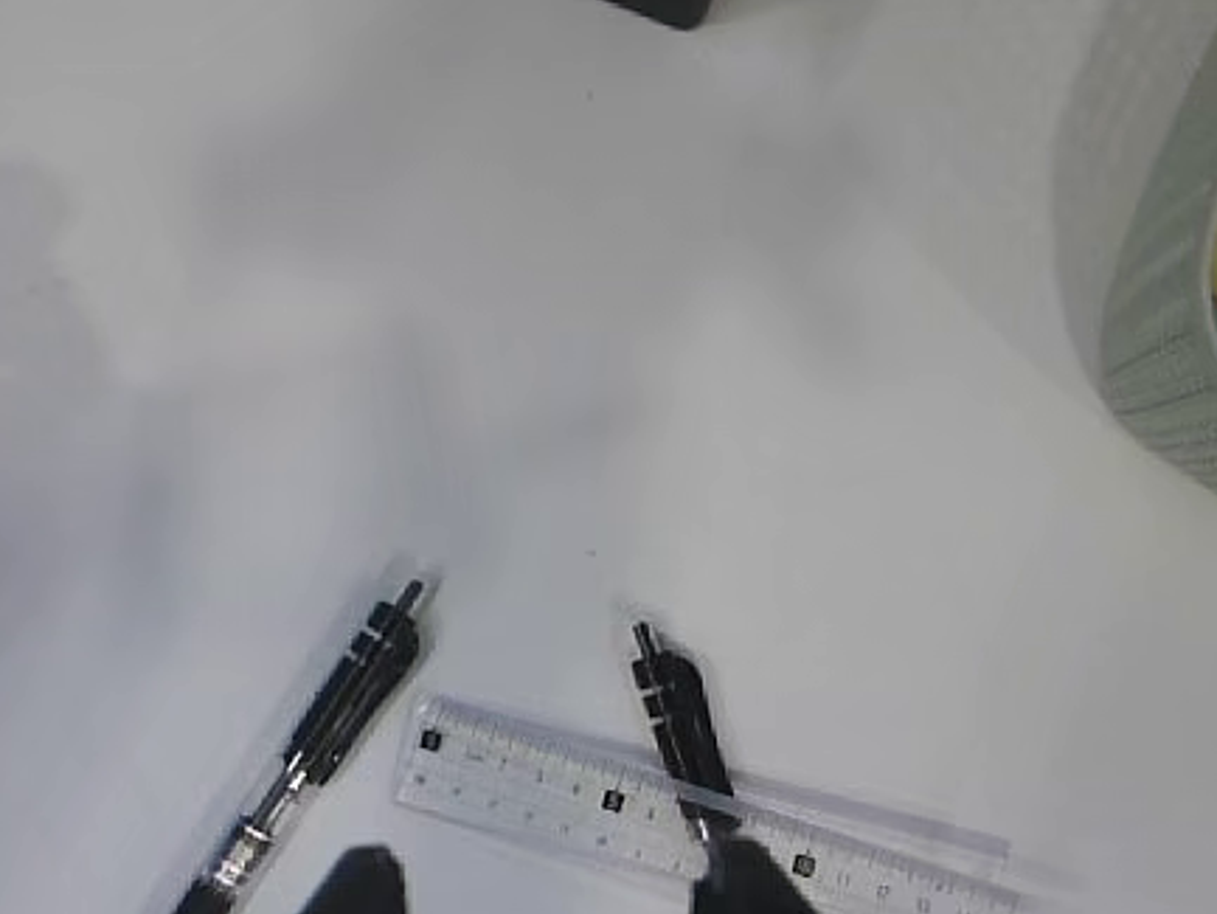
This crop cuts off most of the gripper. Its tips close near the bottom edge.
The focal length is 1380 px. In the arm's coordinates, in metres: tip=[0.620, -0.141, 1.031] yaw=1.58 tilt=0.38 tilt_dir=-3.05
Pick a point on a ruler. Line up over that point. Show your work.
Ruler: pixel (917, 892)
Going straight down, the gripper lands at: (554, 647)
Error right in the image ≈ 0.092 m
Error up in the image ≈ -0.062 m
Image right, in the arm's axes = (cos(yaw), sin(yaw)) = (cos(1.58), sin(1.58)) = (-0.009, 1.000)
Image up, in the arm's axes = (-sin(yaw), cos(yaw)) = (-1.000, -0.009)
Move = error right * image right + error up * image up = 0.092 * (-0.009, 1.000) + (-0.062) * (-1.000, -0.009) = (0.061, 0.093) m
Goal = tip + move = (0.620, -0.141) + (0.061, 0.093) = (0.681, -0.048) m
Distance to move = sqrt(0.061^2 + 0.093^2) = 0.111 m
Lined up before the move (within 0.02 m)? 0.111 >= 0.02, so no
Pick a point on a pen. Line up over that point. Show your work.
Pen: pixel (386, 645)
Going straight down, the gripper lands at: (554, 647)
Error right in the image ≈ -0.043 m
Error up in the image ≈ 0.001 m
Image right, in the arm's axes = (cos(yaw), sin(yaw)) = (cos(1.58), sin(1.58)) = (-0.009, 1.000)
Image up, in the arm's axes = (-sin(yaw), cos(yaw)) = (-1.000, -0.009)
Move = error right * image right + error up * image up = -0.043 * (-0.009, 1.000) + 0.001 * (-1.000, -0.009) = (-0.001, -0.043) m
Goal = tip + move = (0.620, -0.141) + (-0.001, -0.043) = (0.619, -0.184) m
Distance to move = sqrt((-0.001)^2 + (-0.043)^2) = 0.043 m
Lined up before the move (within 0.02 m)? 0.043 >= 0.02, so no
